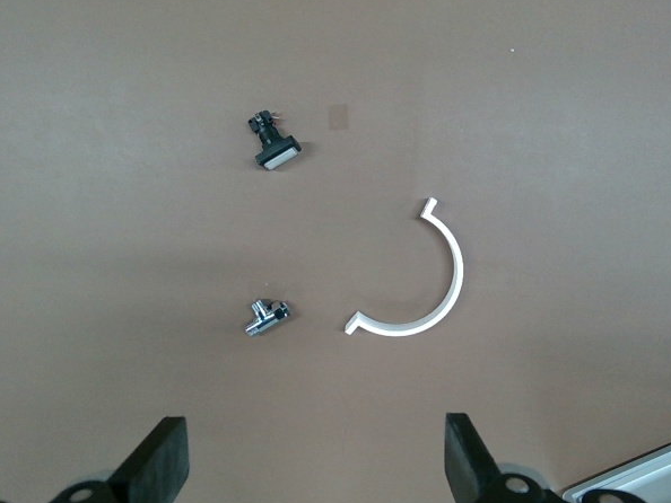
depth reading for pixel column 93, row 169 (meters)	0.554
pixel column 200, row 232 depth from viewpoint (meters)	0.554
camera proximity pixel column 493, row 79 vs pixel column 293, row 491	pixel column 493, row 79
pixel column 406, row 91 observed depth (meters)	0.515
measured depth of pixel column 415, row 176 (meters)	0.527
